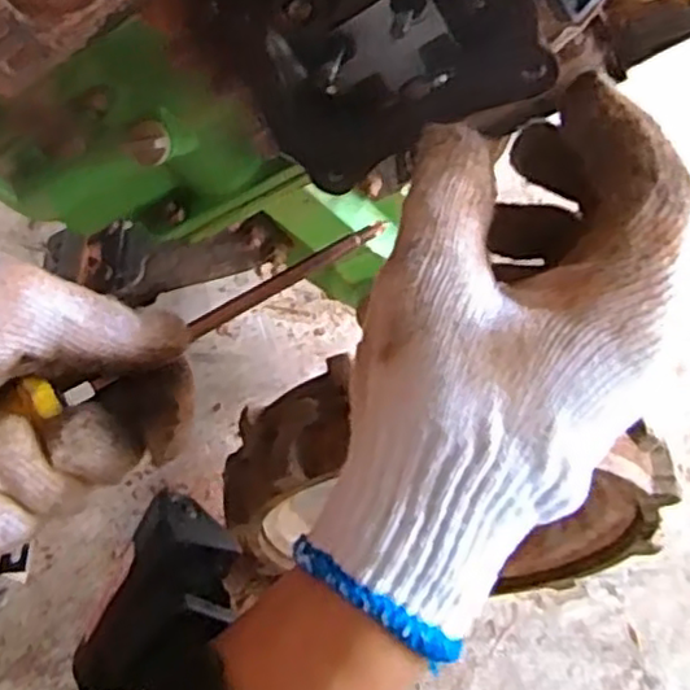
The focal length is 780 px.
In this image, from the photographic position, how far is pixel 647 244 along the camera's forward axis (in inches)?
9.89

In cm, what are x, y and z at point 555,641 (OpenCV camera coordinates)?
(18.2, 27.1, 84.8)

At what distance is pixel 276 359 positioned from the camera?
0.922 m

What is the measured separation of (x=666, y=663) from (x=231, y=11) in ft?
2.554

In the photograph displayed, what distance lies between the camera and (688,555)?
0.925m

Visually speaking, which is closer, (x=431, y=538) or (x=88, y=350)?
(x=431, y=538)

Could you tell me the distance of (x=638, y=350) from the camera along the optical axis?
0.243 m

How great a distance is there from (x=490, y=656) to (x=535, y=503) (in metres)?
0.631

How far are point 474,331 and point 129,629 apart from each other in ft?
0.529

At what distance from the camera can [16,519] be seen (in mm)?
256

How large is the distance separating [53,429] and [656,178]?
20.7 cm

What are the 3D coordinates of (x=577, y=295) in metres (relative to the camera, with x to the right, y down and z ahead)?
(0.063, -0.017, 0.247)

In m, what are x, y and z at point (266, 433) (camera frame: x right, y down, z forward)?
(-0.063, 0.063, 0.593)

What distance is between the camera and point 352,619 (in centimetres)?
23.9

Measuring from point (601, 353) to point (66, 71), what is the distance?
0.377 meters

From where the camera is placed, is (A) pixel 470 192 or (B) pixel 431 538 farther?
(A) pixel 470 192

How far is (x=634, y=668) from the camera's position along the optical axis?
33.63 inches

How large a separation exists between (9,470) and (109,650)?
0.261ft

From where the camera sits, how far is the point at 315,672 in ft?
0.781

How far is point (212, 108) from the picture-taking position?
1.624ft
